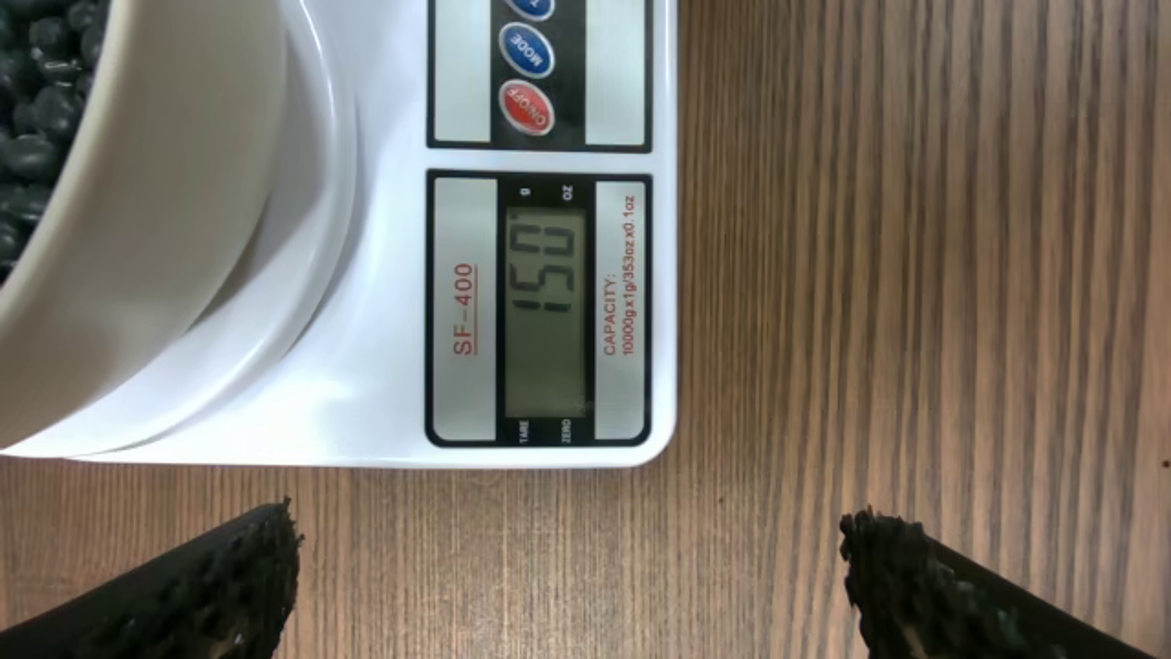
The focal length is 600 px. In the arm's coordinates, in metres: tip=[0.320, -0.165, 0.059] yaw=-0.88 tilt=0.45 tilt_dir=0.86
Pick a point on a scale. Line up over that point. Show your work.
Scale: at (436, 328)
Spot straight below the gripper: (602, 463)
Gap right in the image ≈ -0.041 m
Gap up in the image ≈ 0.034 m
Image right, in the arm's axes = (cos(yaw), sin(yaw)) = (cos(-0.88), sin(-0.88)) = (0.637, -0.771)
Image up, in the arm's axes = (-sin(yaw), cos(yaw)) = (0.771, 0.637)
Move = gap right · image right + gap up · image up = -0.041 · (0.637, -0.771) + 0.034 · (0.771, 0.637) = (0.000, 0.053) m
Goal = tip + move = (0.320, -0.165) + (0.000, 0.053) = (0.320, -0.112) m
Distance to move = √(0.000² + 0.053²) = 0.053 m
Lined up before moving (within 0.02 m)? 0.053 ≥ 0.02, so no
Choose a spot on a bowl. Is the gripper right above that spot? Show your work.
Bowl: at (165, 183)
Spot straight below the gripper: (602, 463)
Gap right in the image ≈ -0.053 m
Gap up in the image ≈ 0.053 m
Image right, in the arm's axes = (cos(yaw), sin(yaw)) = (cos(-0.88), sin(-0.88)) = (0.637, -0.771)
Image up, in the arm's axes = (-sin(yaw), cos(yaw)) = (0.771, 0.637)
Move = gap right · image right + gap up · image up = -0.053 · (0.637, -0.771) + 0.053 · (0.771, 0.637) = (0.007, 0.075) m
Goal = tip + move = (0.320, -0.165) + (0.007, 0.075) = (0.327, -0.090) m
Distance to move = √(0.007² + 0.075²) = 0.075 m
Lined up (within 0.02 m)? 0.075 ≥ 0.02, so no
